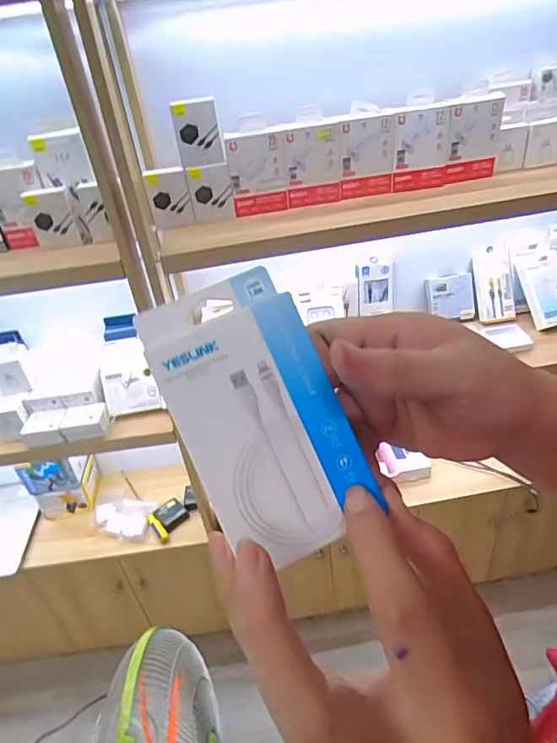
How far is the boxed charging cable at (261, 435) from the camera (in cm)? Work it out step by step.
Opposite edges: (198, 290), (319, 550)
True size ≈ 13.1 cm
Apparent size = √((319 − 198)² + (550 − 290)²) = 287 px
Focal length ≈ 480 px
Depth = focal length × true size / apparent size = 480 × 13.1 / 287 = 21.9 cm
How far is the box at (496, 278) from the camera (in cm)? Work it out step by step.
Opposite edges: (489, 245), (499, 323)
True size ≈ 19.2 cm
Apparent size = √((499 − 489)² + (323 − 245)²) = 79 px
Depth = focal length × true size / apparent size = 480 × 19.2 / 79 = 116.7 cm
